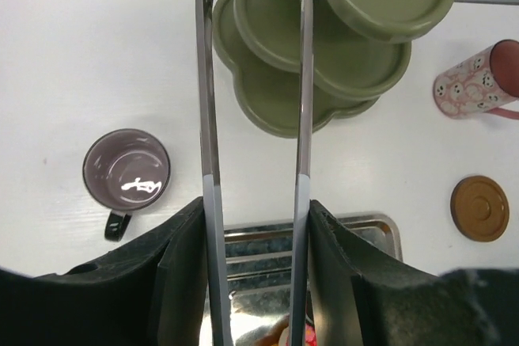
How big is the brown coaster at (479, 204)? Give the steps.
Physical size ≈ 10.7 cm
Edges: (480, 176), (480, 241)
Size in pixels = 241 − 176 = 65 px
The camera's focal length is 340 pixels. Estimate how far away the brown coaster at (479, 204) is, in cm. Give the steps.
Depth = focal length × physical size / size in pixels = 340 × 10.7 / 65 = 56.0 cm
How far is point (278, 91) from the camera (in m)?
0.506
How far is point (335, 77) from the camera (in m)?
0.382
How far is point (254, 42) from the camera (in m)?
0.369
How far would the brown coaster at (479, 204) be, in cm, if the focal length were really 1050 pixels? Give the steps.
Depth = focal length × physical size / size in pixels = 1050 × 10.7 / 65 = 172.8 cm
